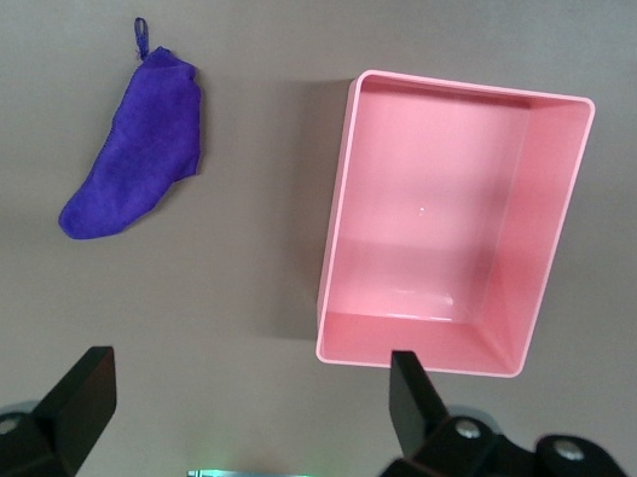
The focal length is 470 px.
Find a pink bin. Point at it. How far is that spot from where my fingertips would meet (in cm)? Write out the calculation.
Where the fingertips would meet: pixel (257, 359), depth ~ 16.4 cm
Pink bin: pixel (456, 175), depth ~ 57.5 cm
Forward = object depth - fingertip depth = 57.5 - 16.4 = 41.1 cm
Right of the fingertips ~ 21.7 cm
Down from the fingertips ~ -7.6 cm
Straight-line distance = sqrt(forward**2 + right**2 + down**2) = sqrt(41.1**2 + 21.7**2 + (-7.6)**2) = 47.1 cm
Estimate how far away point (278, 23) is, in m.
0.525
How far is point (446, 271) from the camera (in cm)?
60.7
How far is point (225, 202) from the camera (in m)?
0.578
